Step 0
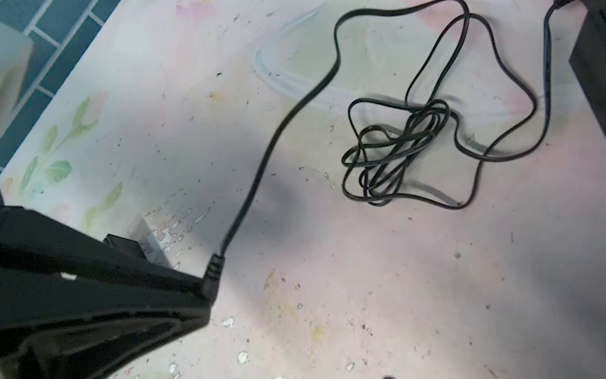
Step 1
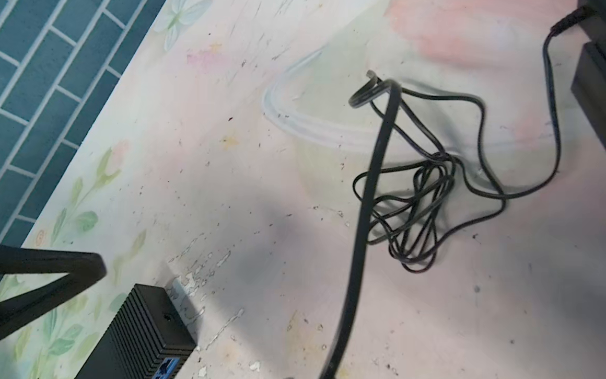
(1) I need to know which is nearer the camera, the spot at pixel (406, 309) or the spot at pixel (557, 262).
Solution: The spot at pixel (557, 262).
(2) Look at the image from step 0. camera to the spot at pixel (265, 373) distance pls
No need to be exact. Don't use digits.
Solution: Eight inches.
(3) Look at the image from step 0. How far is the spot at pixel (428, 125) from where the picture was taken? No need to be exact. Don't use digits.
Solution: Eight inches.
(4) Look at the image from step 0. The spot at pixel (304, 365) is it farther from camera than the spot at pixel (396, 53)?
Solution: No.
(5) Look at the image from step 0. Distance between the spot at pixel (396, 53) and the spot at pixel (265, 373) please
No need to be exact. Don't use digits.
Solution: Eight inches.
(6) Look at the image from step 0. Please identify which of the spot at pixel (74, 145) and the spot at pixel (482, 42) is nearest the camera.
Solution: The spot at pixel (482, 42).
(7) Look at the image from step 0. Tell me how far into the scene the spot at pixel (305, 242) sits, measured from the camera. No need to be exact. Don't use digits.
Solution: Nine inches.
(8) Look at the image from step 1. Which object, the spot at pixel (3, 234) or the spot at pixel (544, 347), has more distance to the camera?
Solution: The spot at pixel (3, 234).
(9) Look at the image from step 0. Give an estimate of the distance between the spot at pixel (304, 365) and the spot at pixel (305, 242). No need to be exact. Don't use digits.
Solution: Three inches.
